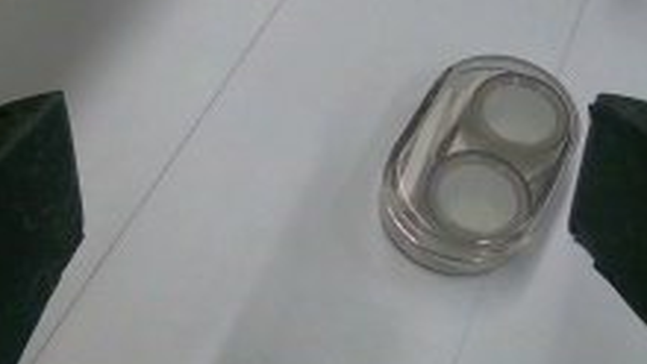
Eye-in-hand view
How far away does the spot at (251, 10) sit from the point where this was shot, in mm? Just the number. 213
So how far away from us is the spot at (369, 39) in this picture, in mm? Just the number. 210
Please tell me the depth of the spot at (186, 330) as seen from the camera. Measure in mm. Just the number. 157
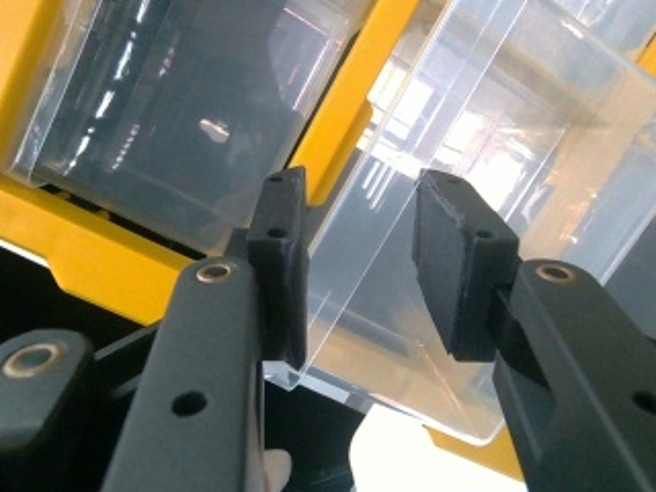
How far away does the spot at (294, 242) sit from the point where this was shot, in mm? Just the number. 84
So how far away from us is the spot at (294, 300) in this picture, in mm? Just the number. 87
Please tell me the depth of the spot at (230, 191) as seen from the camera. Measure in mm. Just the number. 160
